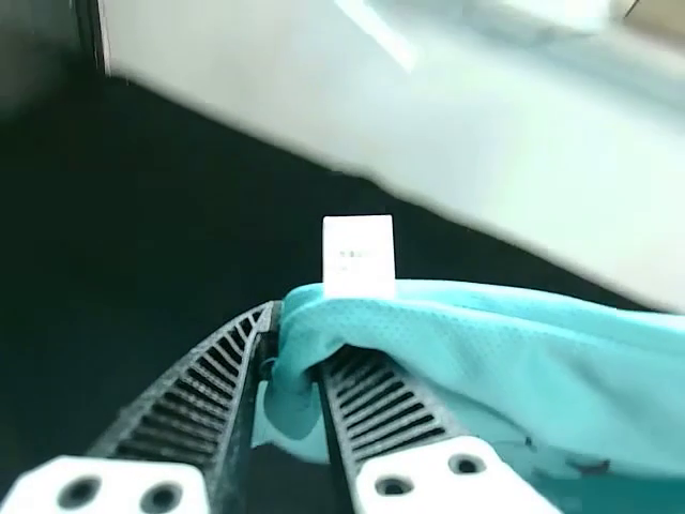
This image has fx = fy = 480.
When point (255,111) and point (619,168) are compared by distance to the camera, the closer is point (619,168).
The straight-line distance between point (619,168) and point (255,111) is 0.446 m.
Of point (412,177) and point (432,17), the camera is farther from point (412,177).
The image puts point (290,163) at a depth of 0.570 m.
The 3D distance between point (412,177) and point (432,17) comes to 0.189 m.
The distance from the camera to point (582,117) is 0.531 m.
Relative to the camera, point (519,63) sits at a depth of 0.512 m.
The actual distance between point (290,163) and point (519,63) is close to 0.271 m.
